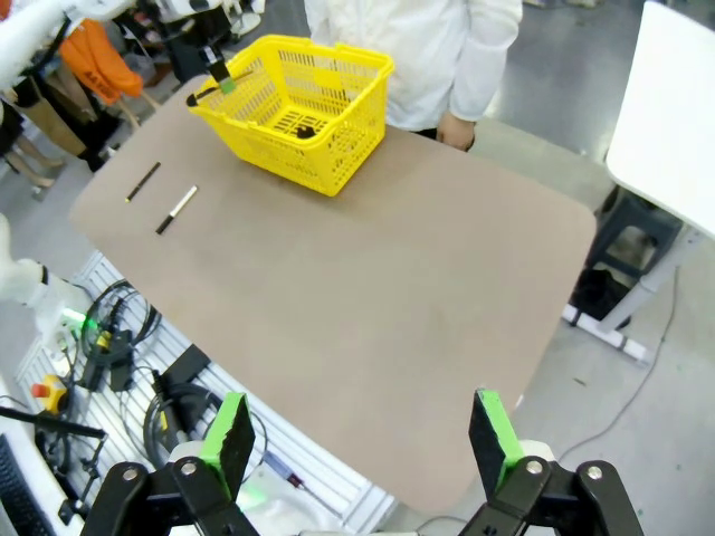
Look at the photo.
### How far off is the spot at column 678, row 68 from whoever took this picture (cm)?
82.4 centimetres

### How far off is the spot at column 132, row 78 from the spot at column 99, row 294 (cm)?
206.5 centimetres

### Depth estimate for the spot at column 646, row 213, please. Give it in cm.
116.5 centimetres

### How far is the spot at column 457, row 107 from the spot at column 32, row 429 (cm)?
134.2 centimetres

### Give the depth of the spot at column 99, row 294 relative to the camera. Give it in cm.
95.6 centimetres

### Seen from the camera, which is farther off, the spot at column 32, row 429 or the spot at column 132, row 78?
The spot at column 132, row 78

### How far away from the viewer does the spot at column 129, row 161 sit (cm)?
97.3 centimetres

